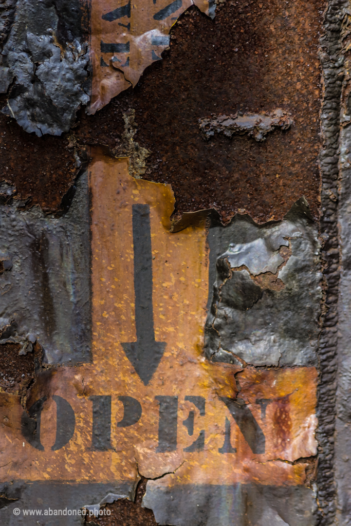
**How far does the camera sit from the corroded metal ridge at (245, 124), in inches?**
I'd say 9.0 in.

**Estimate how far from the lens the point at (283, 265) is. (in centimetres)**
It's roughly 22.9 cm from the lens.

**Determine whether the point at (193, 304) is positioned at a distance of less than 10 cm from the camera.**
Nope

